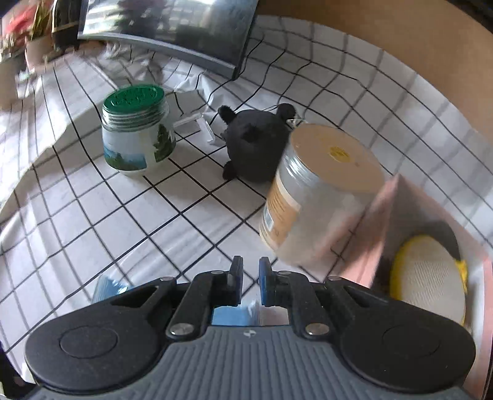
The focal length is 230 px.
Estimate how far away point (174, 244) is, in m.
0.191
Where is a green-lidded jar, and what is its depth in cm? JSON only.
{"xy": [139, 138], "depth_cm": 18.4}
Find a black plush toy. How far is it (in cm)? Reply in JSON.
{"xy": [255, 136], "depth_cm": 21.5}
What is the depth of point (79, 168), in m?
0.214
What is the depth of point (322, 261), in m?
0.211
